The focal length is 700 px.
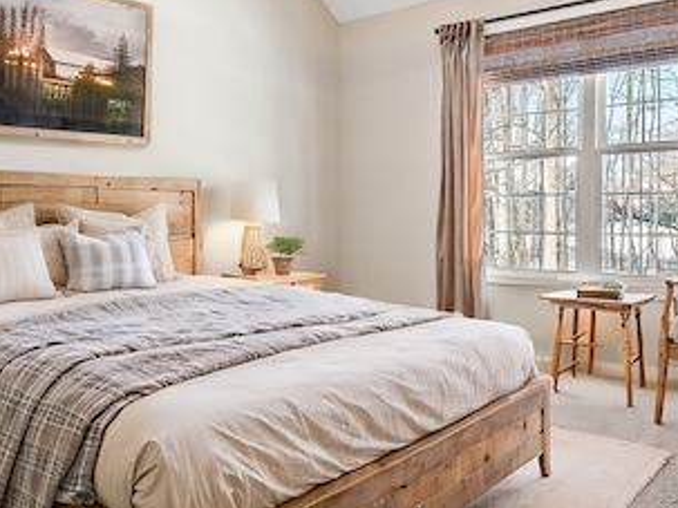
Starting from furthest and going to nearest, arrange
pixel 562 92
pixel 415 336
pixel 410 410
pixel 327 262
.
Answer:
pixel 327 262 > pixel 562 92 > pixel 415 336 > pixel 410 410

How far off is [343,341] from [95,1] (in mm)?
2787

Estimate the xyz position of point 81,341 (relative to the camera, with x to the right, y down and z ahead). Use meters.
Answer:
(-0.82, 0.28, 2.19)

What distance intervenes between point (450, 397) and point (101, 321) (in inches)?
50.3

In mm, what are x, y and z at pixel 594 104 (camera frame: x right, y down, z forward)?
(1696, -1013, 4841)

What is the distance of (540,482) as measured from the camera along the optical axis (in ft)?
9.48

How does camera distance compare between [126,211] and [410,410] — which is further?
[126,211]

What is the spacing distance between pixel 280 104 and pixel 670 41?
8.66 feet

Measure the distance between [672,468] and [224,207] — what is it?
313 centimetres

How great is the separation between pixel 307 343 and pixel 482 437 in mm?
679

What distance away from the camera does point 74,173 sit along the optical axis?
4002mm

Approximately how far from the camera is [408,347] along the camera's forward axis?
7.78 feet

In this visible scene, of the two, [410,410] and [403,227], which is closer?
[410,410]

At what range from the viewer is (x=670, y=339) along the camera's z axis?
147 inches

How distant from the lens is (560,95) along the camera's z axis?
16.4 ft

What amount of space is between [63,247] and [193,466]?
2130 millimetres

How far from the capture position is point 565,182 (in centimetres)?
500

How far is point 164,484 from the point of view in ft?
4.92

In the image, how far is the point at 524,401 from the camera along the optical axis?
2.75 m

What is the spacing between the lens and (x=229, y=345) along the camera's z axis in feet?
7.24

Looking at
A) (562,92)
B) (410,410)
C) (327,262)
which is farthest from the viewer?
(327,262)

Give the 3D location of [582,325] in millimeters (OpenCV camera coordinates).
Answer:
(1600, 467, 4838)

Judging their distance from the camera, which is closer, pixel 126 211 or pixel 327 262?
pixel 126 211
